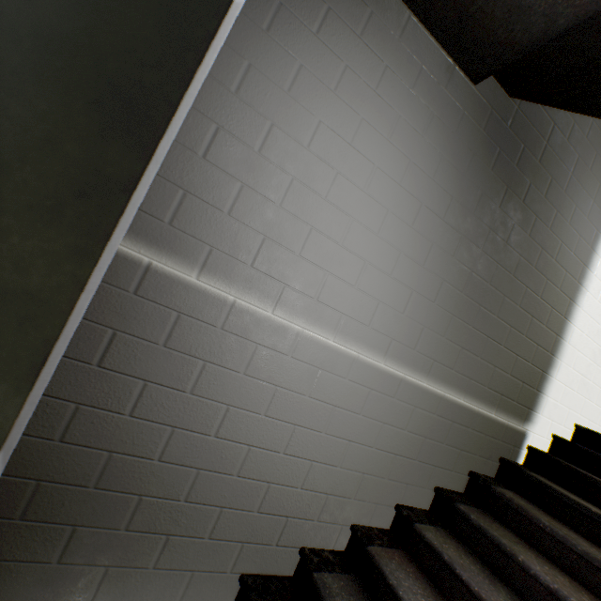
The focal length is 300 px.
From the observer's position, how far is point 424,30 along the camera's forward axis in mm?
1722

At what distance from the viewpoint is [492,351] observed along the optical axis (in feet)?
7.36

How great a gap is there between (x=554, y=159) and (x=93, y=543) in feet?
12.1

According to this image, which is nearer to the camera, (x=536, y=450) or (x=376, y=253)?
(x=376, y=253)

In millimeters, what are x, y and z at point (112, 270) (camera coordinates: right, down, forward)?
(-779, -122, 1243)

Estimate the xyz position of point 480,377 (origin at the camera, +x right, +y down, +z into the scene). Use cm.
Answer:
(133, 57, 222)

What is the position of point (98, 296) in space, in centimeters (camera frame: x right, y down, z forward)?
(-83, -2, 123)

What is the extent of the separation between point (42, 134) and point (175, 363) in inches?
42.2

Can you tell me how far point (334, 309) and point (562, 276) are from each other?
217cm

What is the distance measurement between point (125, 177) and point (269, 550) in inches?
78.0

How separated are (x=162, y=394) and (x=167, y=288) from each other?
0.49 metres

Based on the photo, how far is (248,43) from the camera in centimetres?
136

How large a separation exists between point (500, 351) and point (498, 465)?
0.95 m

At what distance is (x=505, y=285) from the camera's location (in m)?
2.22

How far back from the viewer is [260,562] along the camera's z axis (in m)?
1.66

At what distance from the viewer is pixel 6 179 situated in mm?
463

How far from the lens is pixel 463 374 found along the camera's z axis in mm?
2143

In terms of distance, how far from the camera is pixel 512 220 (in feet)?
7.15

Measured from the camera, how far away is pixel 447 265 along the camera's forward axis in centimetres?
198

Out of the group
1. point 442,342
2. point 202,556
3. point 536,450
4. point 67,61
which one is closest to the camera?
point 67,61

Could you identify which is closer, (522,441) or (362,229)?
(362,229)

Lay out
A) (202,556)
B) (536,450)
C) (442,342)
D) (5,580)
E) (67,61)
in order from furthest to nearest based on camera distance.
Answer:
(536,450), (442,342), (202,556), (5,580), (67,61)
